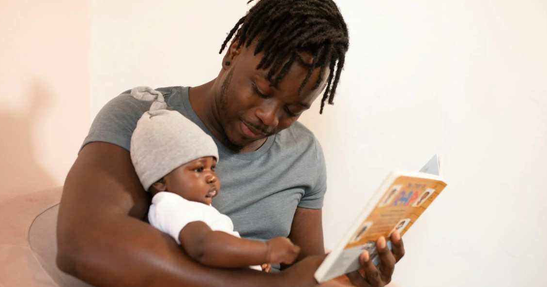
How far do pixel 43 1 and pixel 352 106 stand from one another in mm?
1179

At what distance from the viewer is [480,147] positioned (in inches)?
79.6

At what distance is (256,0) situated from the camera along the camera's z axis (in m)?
2.05

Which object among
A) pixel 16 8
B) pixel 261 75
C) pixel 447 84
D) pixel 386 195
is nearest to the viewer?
pixel 386 195

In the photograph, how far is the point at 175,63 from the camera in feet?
6.77

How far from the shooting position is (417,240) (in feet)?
7.03

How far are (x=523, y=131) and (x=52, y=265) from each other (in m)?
1.67

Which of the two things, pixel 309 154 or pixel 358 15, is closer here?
pixel 309 154

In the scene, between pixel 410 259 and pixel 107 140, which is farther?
pixel 410 259

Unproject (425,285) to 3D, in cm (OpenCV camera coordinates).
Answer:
(62, 58, 217)

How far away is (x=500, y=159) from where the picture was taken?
6.60 ft

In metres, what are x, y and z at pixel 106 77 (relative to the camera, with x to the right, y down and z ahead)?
(-0.64, -0.25, 2.05)

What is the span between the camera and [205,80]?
2.09 meters

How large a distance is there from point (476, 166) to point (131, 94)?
134 centimetres

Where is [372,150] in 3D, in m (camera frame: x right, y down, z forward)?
(0.40, 0.03, 2.15)

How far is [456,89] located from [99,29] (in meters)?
1.37

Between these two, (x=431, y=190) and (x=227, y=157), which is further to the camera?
(x=227, y=157)

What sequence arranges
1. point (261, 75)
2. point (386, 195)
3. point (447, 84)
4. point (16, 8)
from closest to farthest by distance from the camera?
point (386, 195) < point (261, 75) < point (16, 8) < point (447, 84)

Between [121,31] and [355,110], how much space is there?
3.14 feet

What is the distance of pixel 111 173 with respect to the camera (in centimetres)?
111

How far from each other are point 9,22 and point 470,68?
158 centimetres

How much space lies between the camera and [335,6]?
142 cm

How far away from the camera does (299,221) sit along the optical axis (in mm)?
1689
